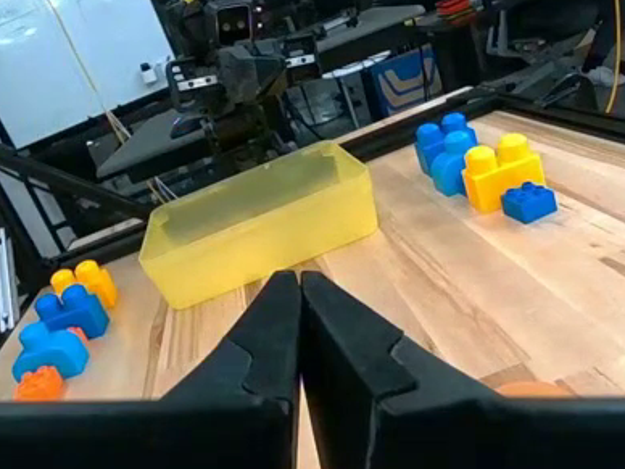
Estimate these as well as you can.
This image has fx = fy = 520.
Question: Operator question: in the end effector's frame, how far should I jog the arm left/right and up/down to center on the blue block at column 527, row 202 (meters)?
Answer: Shift 0.227 m to the right and 0.102 m down.

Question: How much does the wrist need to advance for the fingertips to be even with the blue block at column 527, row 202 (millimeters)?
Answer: I'd say 329 mm.

